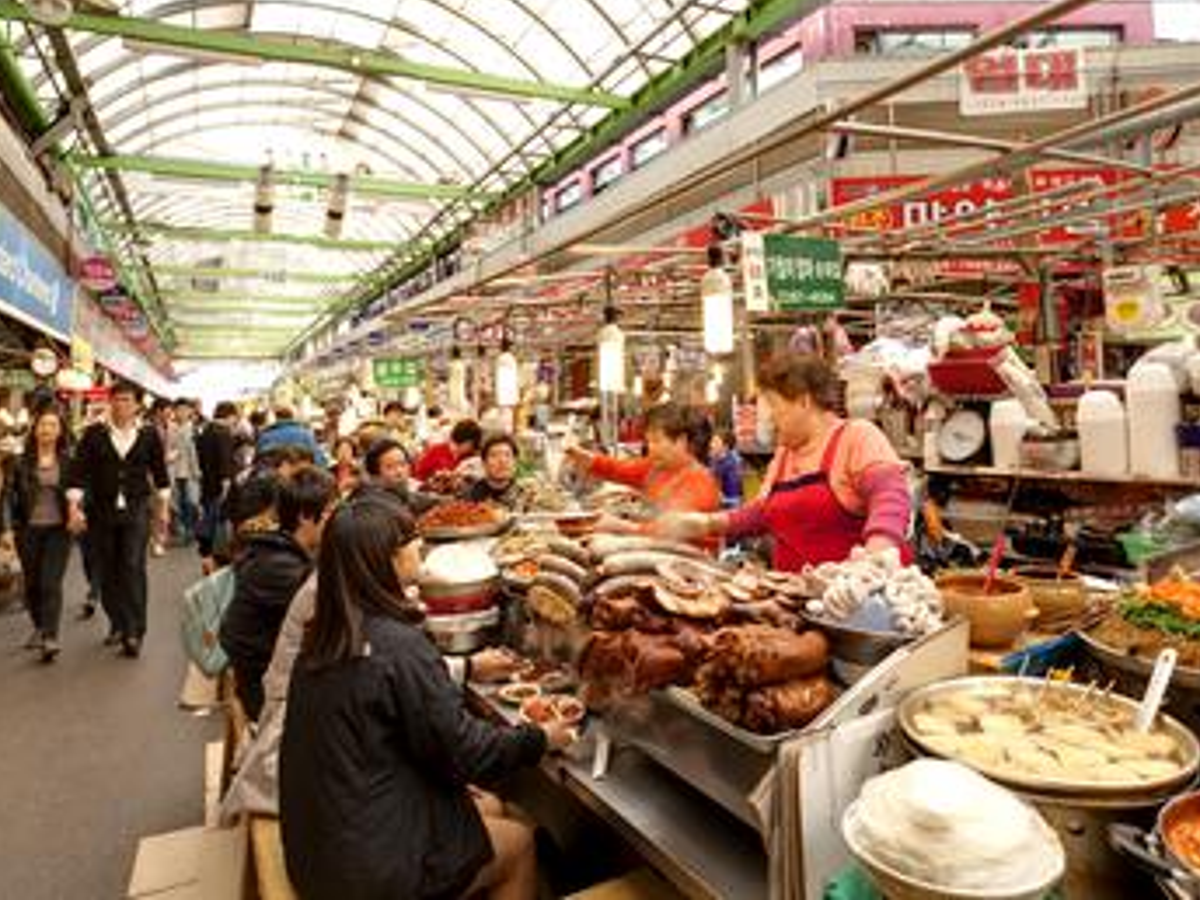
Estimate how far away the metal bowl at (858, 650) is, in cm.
199.4
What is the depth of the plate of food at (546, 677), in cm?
293.2
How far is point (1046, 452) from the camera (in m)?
4.898
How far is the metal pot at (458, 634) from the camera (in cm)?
318.9
